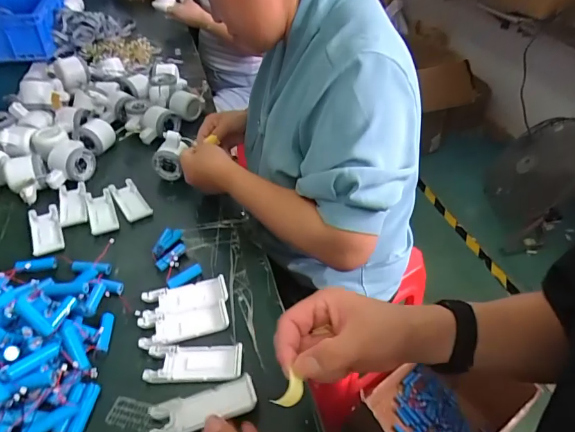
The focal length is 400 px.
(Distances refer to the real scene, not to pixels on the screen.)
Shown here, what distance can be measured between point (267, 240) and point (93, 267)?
295 millimetres

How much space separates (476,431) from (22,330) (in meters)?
1.19

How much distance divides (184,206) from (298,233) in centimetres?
25.3

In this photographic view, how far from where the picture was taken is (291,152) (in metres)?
0.57

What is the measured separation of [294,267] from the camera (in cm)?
74.8

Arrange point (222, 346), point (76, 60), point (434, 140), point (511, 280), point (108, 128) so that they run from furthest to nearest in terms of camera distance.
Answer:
point (434, 140) > point (511, 280) > point (76, 60) > point (108, 128) > point (222, 346)

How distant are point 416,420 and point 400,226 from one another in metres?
0.74

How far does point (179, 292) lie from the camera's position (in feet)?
1.75

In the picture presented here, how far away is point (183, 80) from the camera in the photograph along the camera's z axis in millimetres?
996

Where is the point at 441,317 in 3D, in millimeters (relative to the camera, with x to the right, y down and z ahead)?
(136, 90, 359)

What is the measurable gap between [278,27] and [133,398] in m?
0.53

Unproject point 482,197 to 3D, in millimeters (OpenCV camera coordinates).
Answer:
(955, -93, 1983)

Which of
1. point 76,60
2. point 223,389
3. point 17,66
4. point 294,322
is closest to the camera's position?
point 294,322

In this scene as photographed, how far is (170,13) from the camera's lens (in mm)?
1325

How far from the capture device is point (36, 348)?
407 millimetres

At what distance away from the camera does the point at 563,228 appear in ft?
5.87

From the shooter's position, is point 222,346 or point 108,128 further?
point 108,128

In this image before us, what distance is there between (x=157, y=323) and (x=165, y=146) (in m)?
0.34

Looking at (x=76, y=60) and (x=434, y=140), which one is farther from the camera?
(x=434, y=140)

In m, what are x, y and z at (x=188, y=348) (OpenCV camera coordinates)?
(-0.115, 0.154, 0.472)

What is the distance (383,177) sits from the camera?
1.630 feet

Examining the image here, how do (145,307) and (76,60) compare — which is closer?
(145,307)

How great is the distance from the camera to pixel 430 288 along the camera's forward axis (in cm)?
190.3
